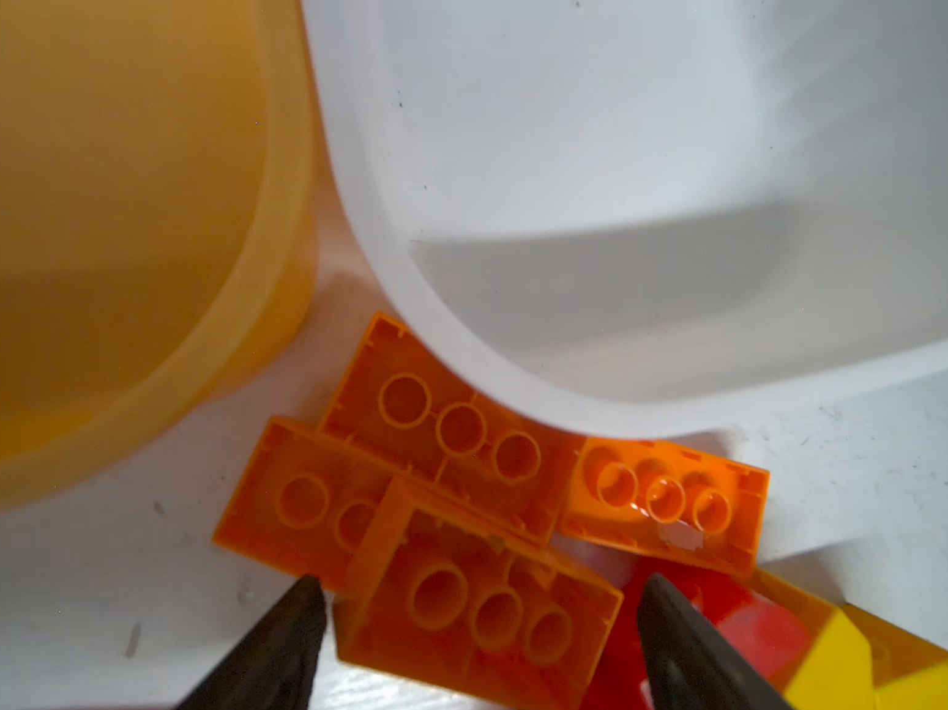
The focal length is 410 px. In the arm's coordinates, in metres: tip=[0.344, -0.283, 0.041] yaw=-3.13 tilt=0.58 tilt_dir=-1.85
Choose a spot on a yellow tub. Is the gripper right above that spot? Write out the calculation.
Yellow tub: pixel (108, 131)
Where the gripper would land: (475, 596)
Gap right in the picture ≈ -0.097 m
Gap up in the picture ≈ 0.111 m
Picture right, in the arm's axes = (cos(yaw), sin(yaw)) = (cos(-3.13), sin(-3.13)) = (-1.000, -0.012)
Picture up, in the arm's axes = (-sin(yaw), cos(yaw)) = (0.012, -1.000)
Move = gap right · picture right + gap up · picture up = -0.097 · (-1.000, -0.012) + 0.111 · (0.012, -1.000) = (0.098, -0.110) m
Goal = tip + move = (0.344, -0.283) + (0.098, -0.110) = (0.442, -0.393) m
Distance to move = √(0.098² + (-0.110)²) = 0.147 m
Lined up (within 0.02 m)? 0.147 ≥ 0.02, so no
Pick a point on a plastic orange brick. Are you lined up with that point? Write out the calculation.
Plastic orange brick: pixel (299, 513)
Where the gripper would land: (475, 596)
Gap right in the picture ≈ -0.041 m
Gap up in the picture ≈ 0.016 m
Picture right, in the arm's axes = (cos(yaw), sin(yaw)) = (cos(-3.13), sin(-3.13)) = (-1.000, -0.012)
Picture up, in the arm's axes = (-sin(yaw), cos(yaw)) = (0.012, -1.000)
Move = gap right · picture right + gap up · picture up = -0.041 · (-1.000, -0.012) + 0.016 · (0.012, -1.000) = (0.041, -0.016) m
Goal = tip + move = (0.344, -0.283) + (0.041, -0.016) = (0.385, -0.299) m
Distance to move = √(0.041² + (-0.016)²) = 0.044 m
Lined up (within 0.02 m)? 0.044 ≥ 0.02, so no
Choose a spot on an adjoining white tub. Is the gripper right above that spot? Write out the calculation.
Adjoining white tub: pixel (695, 215)
Where the gripper would land: (475, 596)
Gap right in the picture ≈ 0.082 m
Gap up in the picture ≈ 0.100 m
Picture right, in the arm's axes = (cos(yaw), sin(yaw)) = (cos(-3.13), sin(-3.13)) = (-1.000, -0.012)
Picture up, in the arm's axes = (-sin(yaw), cos(yaw)) = (0.012, -1.000)
Move = gap right · picture right + gap up · picture up = 0.082 · (-1.000, -0.012) + 0.100 · (0.012, -1.000) = (-0.081, -0.101) m
Goal = tip + move = (0.344, -0.283) + (-0.081, -0.101) = (0.263, -0.384) m
Distance to move = √((-0.081)² + (-0.101)²) = 0.129 m
Lined up (within 0.02 m)? 0.129 ≥ 0.02, so no
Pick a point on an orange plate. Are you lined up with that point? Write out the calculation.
Orange plate: pixel (662, 500)
Where the gripper would land: (475, 596)
Gap right in the picture ≈ 0.063 m
Gap up in the picture ≈ 0.012 m
Picture right, in the arm's axes = (cos(yaw), sin(yaw)) = (cos(-3.13), sin(-3.13)) = (-1.000, -0.012)
Picture up, in the arm's axes = (-sin(yaw), cos(yaw)) = (0.012, -1.000)
Move = gap right · picture right + gap up · picture up = 0.063 · (-1.000, -0.012) + 0.012 · (0.012, -1.000) = (-0.063, -0.013) m
Goal = tip + move = (0.344, -0.283) + (-0.063, -0.013) = (0.281, -0.296) m
Distance to move = √((-0.063)² + (-0.013)²) = 0.064 m
Lined up (within 0.02 m)? 0.064 ≥ 0.02, so no
